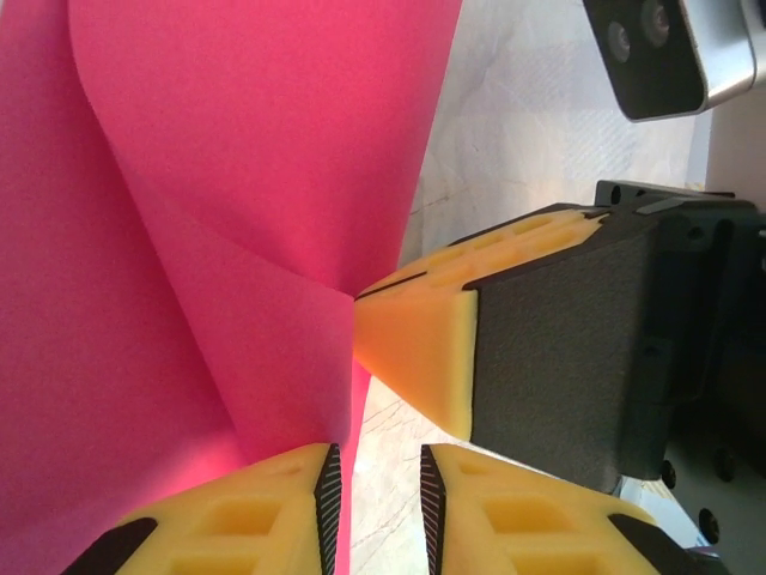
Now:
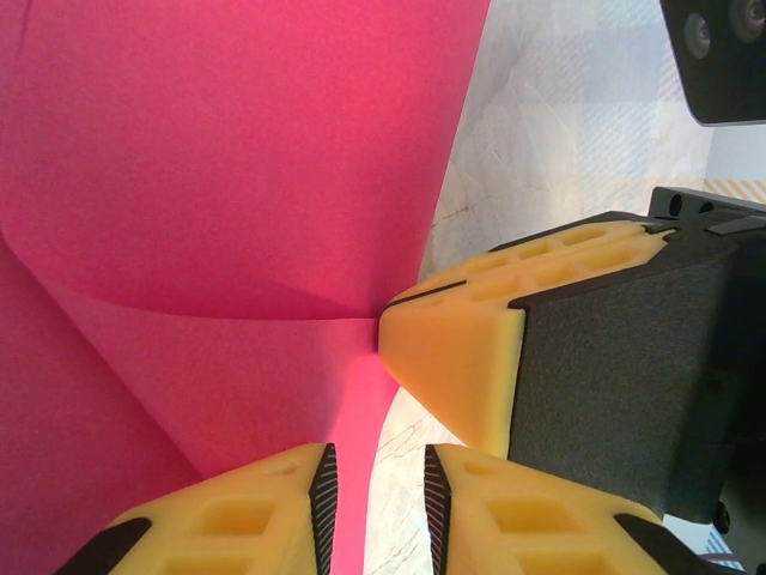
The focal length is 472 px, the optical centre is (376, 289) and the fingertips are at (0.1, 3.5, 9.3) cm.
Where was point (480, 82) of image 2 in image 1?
[457, 80]
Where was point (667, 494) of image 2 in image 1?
[617, 454]
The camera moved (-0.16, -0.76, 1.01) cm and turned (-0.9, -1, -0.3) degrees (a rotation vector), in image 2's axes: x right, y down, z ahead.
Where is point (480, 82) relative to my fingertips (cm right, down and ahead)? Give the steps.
Match in image 1: (457, 80)
Lens distortion: small
Without the rotation = (457, 80) rotated by (0.9, 1, 0.3) degrees = (467, 71)
Shift in x = 467 - 480 = -13 px
Pixels from centre = 467 - 376 = 91 px
Depth = (focal length * move right - pixels from centre * move ahead) / shift = (472 * (-0.16) - 91 * 1.01) / (-13) = (-75.52 - 91.91) / (-13) = -167.43 / (-13) = 12.9 cm
Right of the camera = (x - centre x) * depth / focal length = (480 - 376) * 12.9 / 472 = 2.8 cm
Down from the camera = (y - centre y) * depth / focal length = (82 - 289) * 12.9 / 472 = -5.7 cm
From the fingertips = (right, down, depth) - fingertips = (2.8, -5.7, 12.9) - (0.1, 3.5, 9.3) = (2.7, -9.2, 3.6) cm
Would closing now pinch that exact spot? no
